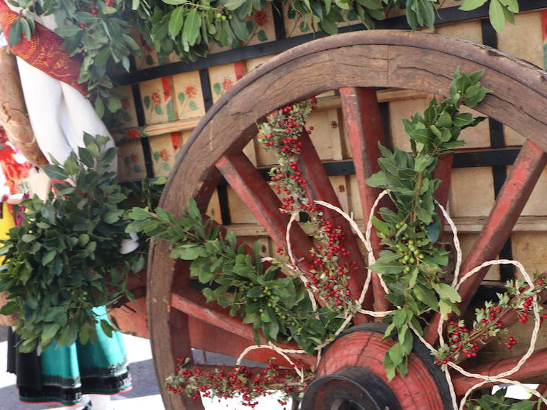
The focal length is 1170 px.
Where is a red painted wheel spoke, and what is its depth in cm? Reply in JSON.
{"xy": [366, 161], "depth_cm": 220.6}
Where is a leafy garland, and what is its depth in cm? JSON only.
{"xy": [417, 216], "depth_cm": 211.3}
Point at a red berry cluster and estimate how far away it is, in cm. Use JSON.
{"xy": [299, 203], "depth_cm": 232.5}
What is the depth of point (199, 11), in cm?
238.7
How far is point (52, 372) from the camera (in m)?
3.990
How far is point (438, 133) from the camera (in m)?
2.034
